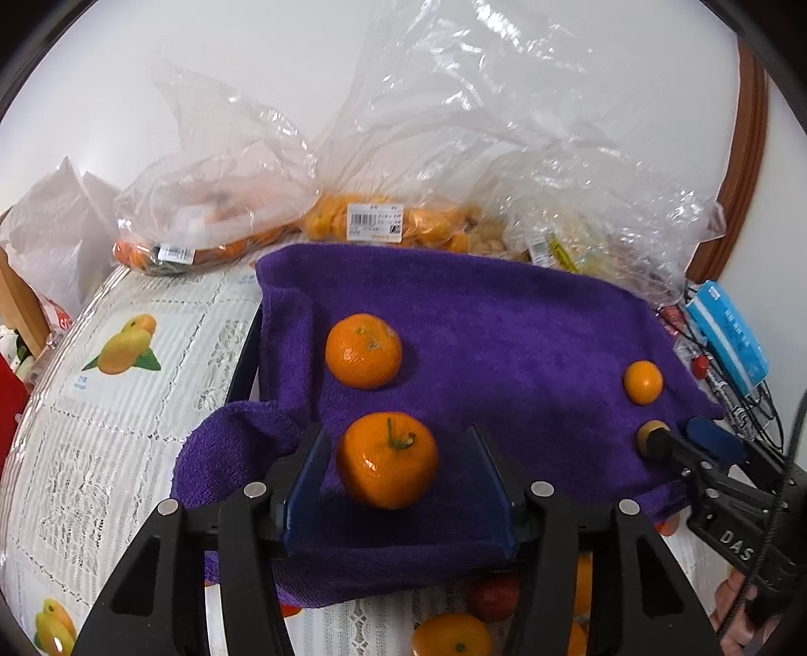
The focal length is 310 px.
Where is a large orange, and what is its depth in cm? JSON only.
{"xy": [388, 452], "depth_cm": 11.3}
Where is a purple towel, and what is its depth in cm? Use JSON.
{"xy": [525, 351], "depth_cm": 21.5}
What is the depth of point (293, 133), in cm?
15.3
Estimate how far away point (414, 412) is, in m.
0.170
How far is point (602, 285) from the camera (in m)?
0.250
